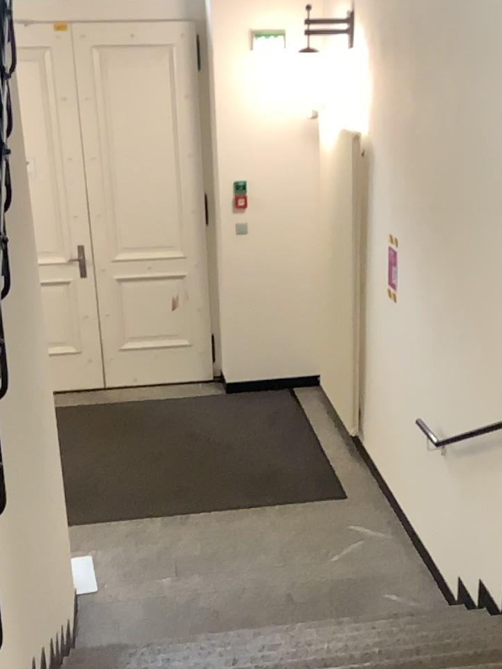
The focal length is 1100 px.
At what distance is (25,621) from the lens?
3.39 meters

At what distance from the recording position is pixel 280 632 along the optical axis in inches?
169

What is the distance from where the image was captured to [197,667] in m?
3.65

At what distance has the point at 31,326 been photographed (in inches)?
167

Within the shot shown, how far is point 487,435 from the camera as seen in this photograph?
4.71 m

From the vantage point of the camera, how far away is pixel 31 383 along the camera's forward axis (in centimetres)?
408
